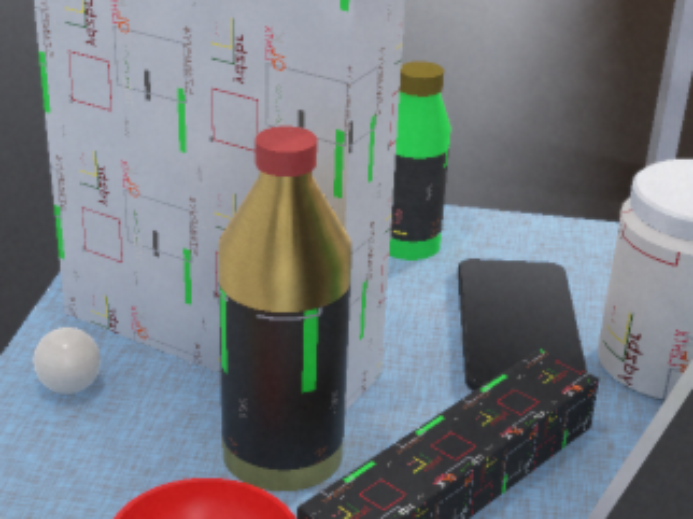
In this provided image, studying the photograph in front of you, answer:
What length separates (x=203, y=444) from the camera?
28.09 inches

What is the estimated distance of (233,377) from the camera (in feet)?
2.156

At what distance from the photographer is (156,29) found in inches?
26.91

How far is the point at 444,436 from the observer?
26.40 inches

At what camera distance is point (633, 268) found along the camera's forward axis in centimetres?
73.9

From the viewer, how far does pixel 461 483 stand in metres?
0.646

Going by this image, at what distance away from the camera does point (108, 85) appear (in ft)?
2.358
